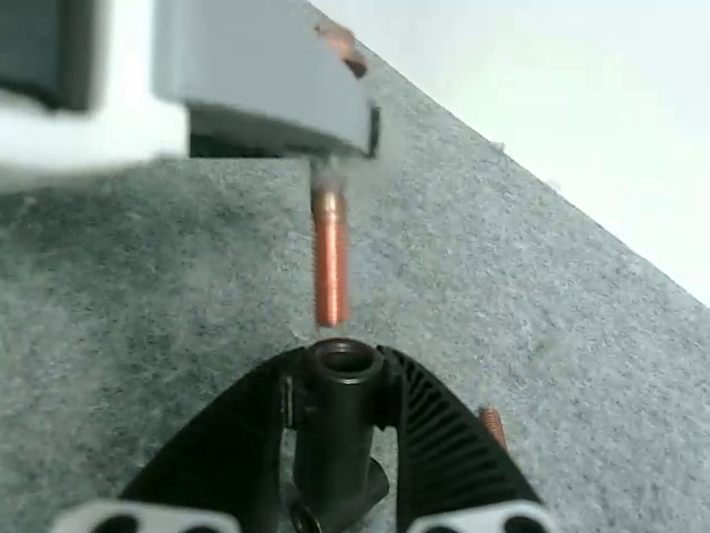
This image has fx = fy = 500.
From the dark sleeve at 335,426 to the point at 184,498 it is 4cm.
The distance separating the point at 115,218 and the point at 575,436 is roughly 25cm.
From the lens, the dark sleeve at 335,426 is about 11cm away.
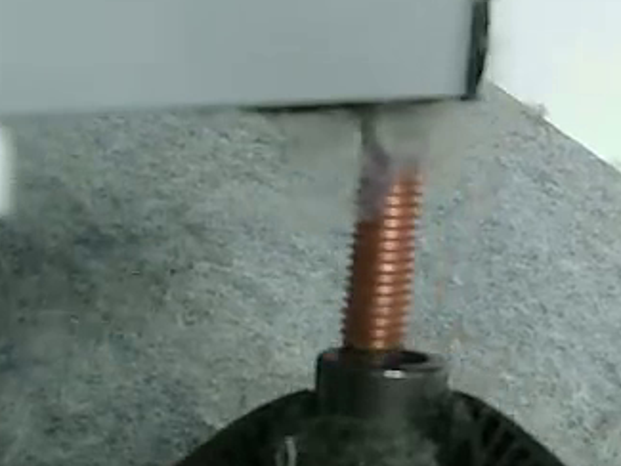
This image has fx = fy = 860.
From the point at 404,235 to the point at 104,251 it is 20cm.
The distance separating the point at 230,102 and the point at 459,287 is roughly 28cm.
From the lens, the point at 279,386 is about 27cm away.
